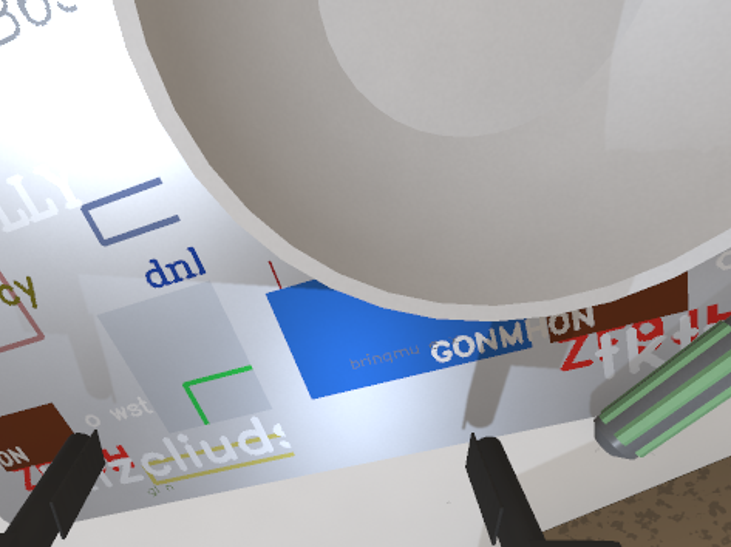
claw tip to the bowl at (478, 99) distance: 3.6 in
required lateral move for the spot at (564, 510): right
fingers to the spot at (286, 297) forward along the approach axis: 0.4 in
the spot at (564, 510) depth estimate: 5.7 in
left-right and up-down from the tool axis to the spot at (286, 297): 0.0 in right, 1.5 in up
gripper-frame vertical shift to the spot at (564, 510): 1.2 in down
